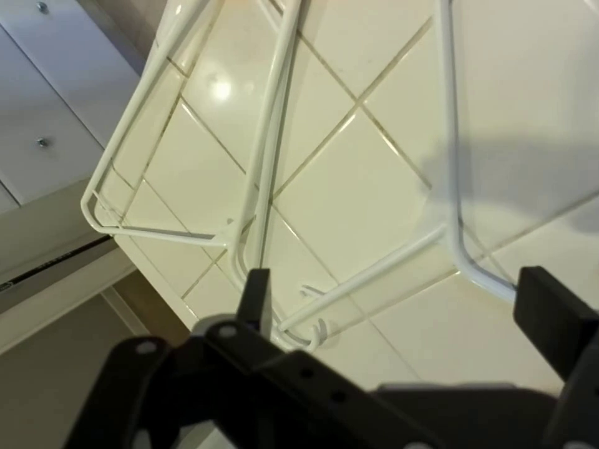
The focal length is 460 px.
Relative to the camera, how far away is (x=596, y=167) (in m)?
0.204

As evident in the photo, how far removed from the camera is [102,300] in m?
2.998

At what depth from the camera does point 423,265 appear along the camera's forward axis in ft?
0.940

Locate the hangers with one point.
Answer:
[450, 124]

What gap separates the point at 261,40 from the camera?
0.281 m

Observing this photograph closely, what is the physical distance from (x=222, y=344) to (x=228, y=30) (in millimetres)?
240

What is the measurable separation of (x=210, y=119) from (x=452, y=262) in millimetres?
200

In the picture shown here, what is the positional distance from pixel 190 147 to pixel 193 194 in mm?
45

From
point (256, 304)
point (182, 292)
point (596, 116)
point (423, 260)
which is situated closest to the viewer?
point (256, 304)

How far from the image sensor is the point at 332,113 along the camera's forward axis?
10.87 inches

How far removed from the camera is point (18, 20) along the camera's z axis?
1.562 metres

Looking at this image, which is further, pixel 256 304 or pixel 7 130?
pixel 7 130

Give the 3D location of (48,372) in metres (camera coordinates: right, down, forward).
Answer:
(-1.427, 0.846, 2.644)

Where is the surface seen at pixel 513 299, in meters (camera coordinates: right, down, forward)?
(0.122, 0.043, 0.257)

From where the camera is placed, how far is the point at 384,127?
0.259 metres

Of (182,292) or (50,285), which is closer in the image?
(182,292)

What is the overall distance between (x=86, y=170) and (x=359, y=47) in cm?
138.6

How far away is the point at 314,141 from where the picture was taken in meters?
0.294
